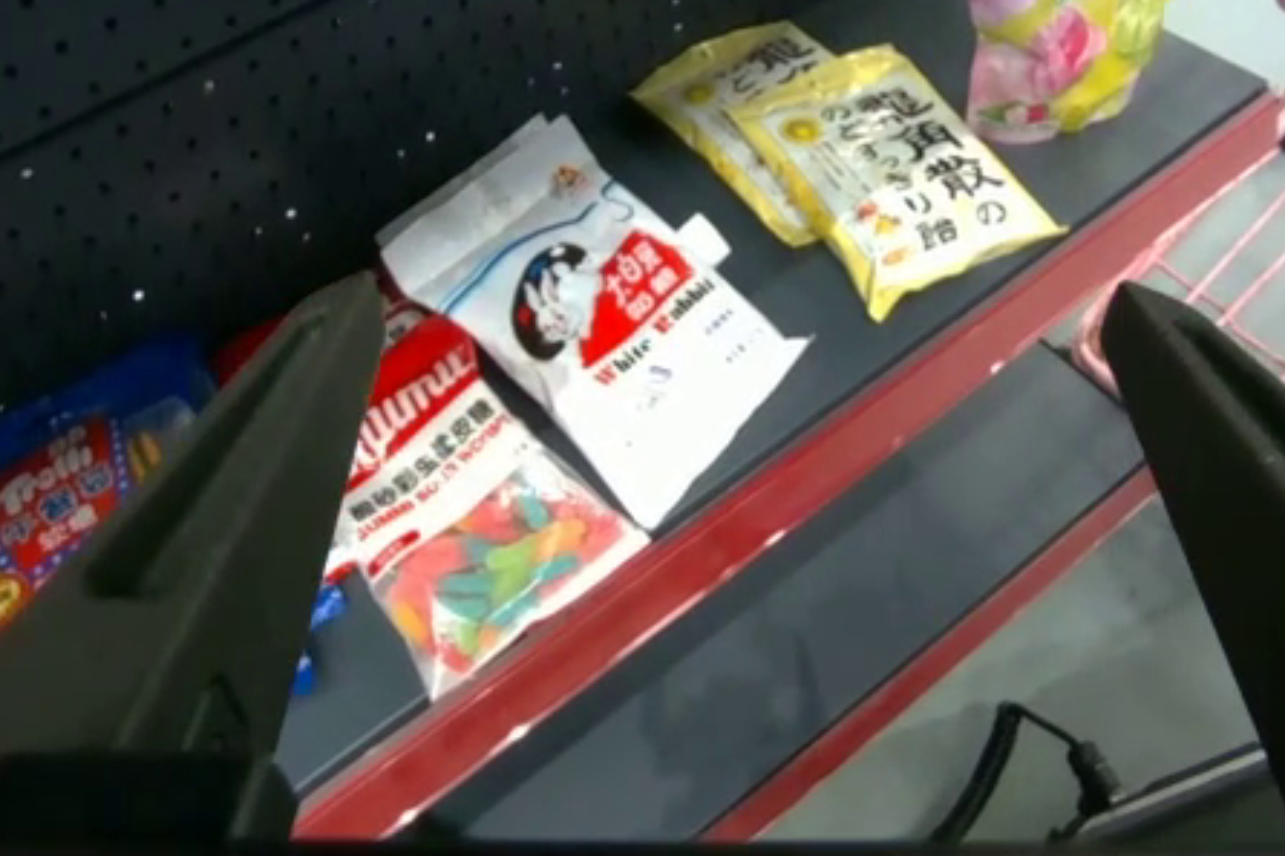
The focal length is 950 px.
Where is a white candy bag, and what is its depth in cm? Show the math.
Position in the image: (528, 252)
Edges: (465, 175), (730, 440)
Span in the image = sqrt((730 - 465)^2 + (440 - 175)^2) = 375 px
Physical span: about 22.2 cm
Distance from the camera = focal length * physical span / span in the image = 950 * 22.2 / 375 = 56.2 cm
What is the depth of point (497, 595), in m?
0.464
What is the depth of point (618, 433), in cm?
49.8
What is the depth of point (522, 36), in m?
0.599
